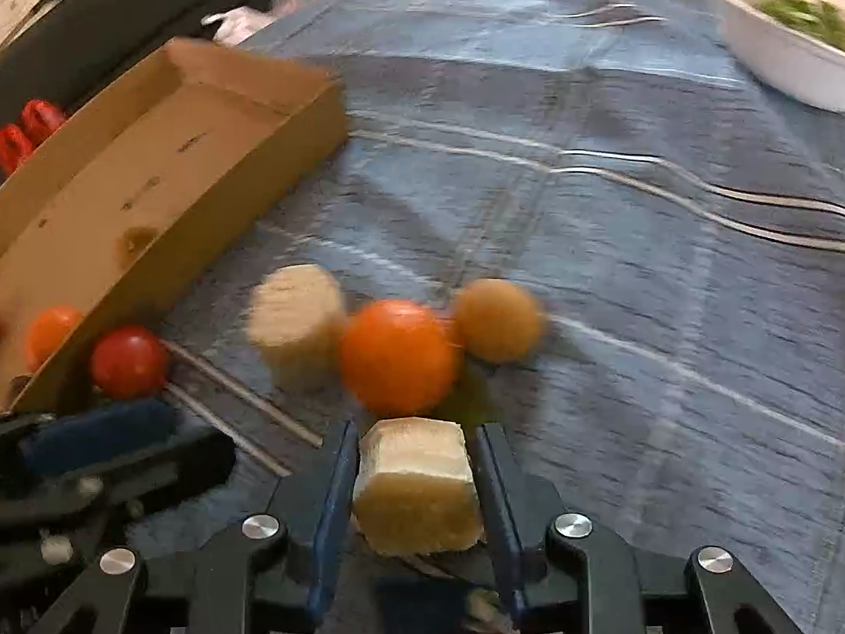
Which of the image's two halves, right or left, should you print if you want the red tomato at (x=126, y=360) out of the print? Format: JSON
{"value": "right"}
If a caption for this image read 'the red tomato at (x=126, y=360) is on the right, the tan round fruit at (x=501, y=321) is on the left', would the caption contain an error? Format: JSON
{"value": "yes"}
